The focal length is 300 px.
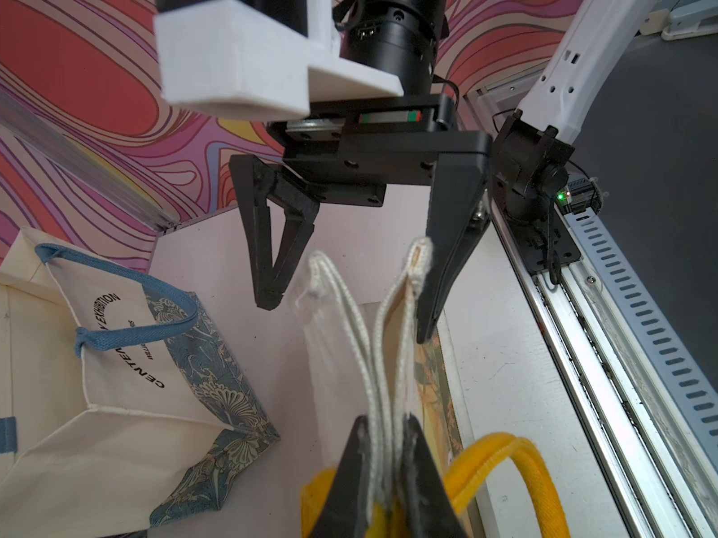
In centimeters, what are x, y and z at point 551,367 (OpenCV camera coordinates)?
(23.5, 11.3, 34.9)

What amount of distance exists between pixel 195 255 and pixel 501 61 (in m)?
0.730

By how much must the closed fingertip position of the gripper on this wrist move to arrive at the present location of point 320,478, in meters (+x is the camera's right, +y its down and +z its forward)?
(-0.021, 0.017, 0.008)

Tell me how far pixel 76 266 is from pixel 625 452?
653 mm

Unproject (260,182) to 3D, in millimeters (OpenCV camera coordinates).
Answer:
(-54, -45, 172)

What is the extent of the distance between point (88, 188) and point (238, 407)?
1.844 ft

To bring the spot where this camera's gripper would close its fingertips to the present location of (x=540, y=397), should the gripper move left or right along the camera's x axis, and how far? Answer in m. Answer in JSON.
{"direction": "right", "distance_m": 0.206}

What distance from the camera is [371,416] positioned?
85 mm

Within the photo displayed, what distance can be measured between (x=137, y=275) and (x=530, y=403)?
1.747 feet

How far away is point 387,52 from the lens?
156mm

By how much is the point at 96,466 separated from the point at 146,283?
230mm

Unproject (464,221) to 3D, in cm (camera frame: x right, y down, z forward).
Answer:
(4.6, -1.9, 12.5)

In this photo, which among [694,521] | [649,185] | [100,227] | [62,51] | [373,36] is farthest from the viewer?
[100,227]

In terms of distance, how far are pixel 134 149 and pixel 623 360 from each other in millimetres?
890

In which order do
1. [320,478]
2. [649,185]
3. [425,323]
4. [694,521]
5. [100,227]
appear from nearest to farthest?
[320,478] → [425,323] → [694,521] → [649,185] → [100,227]

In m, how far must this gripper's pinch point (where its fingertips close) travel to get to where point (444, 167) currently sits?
0.100

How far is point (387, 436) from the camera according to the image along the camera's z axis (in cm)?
8.5

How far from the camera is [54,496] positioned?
0.261 metres

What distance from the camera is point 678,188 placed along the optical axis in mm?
384

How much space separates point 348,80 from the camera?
0.365 feet

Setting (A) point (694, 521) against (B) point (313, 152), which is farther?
(A) point (694, 521)

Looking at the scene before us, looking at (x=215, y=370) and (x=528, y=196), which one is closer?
(x=528, y=196)

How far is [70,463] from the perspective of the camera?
260mm

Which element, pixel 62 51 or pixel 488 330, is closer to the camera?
pixel 488 330

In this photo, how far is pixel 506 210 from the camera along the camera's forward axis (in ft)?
1.448

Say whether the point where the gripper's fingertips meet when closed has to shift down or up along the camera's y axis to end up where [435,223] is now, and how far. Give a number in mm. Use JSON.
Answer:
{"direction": "up", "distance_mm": 68}

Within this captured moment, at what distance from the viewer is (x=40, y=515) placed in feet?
0.840
